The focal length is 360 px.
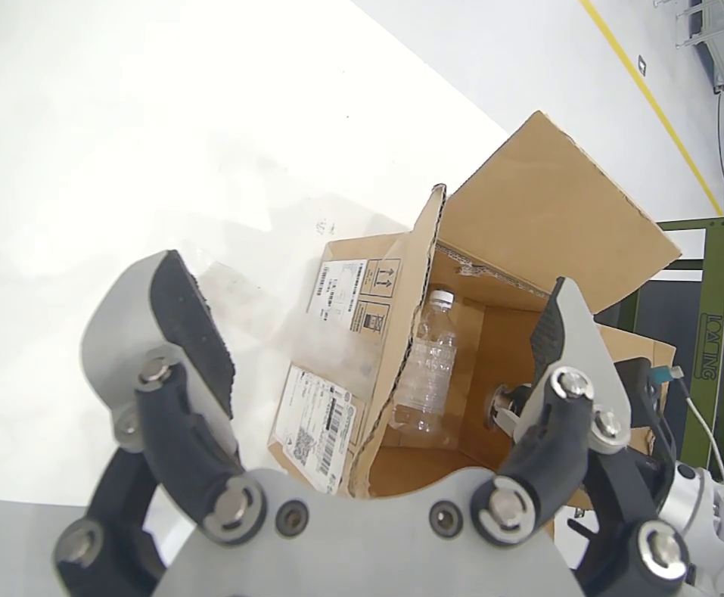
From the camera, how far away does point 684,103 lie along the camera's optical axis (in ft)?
9.234

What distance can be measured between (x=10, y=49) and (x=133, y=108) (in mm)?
97

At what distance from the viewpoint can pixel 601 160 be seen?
2039 millimetres

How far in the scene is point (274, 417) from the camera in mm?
407

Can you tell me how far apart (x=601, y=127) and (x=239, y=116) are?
2445mm

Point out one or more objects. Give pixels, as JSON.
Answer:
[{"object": "clear bottle", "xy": [431, 362]}, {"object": "ring", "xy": [504, 410]}]

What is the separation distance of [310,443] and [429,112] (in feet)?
1.452

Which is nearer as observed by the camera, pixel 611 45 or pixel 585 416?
pixel 585 416

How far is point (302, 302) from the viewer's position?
0.413 meters

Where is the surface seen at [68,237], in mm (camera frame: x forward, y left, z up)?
(295, 246, 50)

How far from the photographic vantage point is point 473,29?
1.379m

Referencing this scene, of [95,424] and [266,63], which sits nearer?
[95,424]

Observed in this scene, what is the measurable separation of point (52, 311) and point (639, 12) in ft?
11.918

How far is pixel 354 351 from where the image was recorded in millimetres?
307

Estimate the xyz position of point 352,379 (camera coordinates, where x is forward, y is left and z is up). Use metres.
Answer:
(0.301, 0.007, -0.065)

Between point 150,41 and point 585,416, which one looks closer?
point 585,416

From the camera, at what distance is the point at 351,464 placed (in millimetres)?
266

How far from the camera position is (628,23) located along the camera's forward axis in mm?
2138
